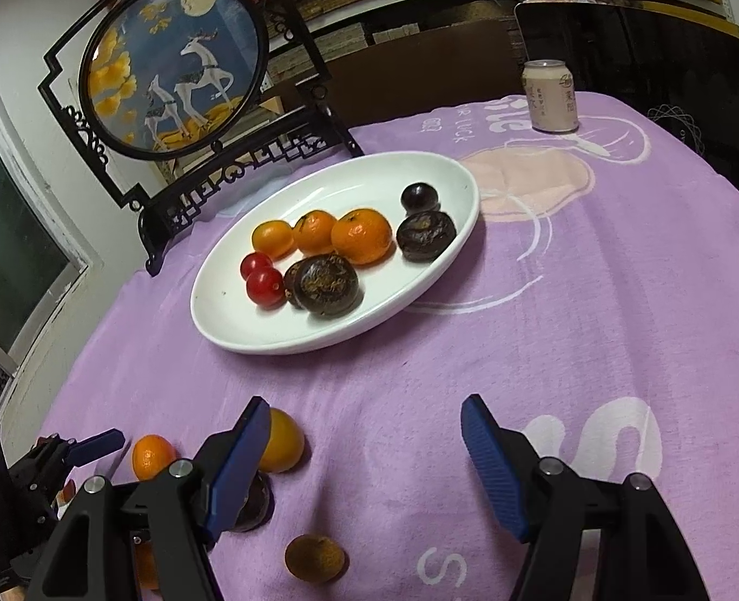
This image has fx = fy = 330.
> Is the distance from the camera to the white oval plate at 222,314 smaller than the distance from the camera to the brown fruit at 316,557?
no
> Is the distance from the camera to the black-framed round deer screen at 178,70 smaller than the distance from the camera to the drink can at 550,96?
no
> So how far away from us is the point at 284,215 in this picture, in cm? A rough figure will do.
35 cm
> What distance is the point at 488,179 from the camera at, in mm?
288 mm
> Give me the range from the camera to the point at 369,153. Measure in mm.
445 mm
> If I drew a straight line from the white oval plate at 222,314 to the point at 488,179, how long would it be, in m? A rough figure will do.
0.27 m
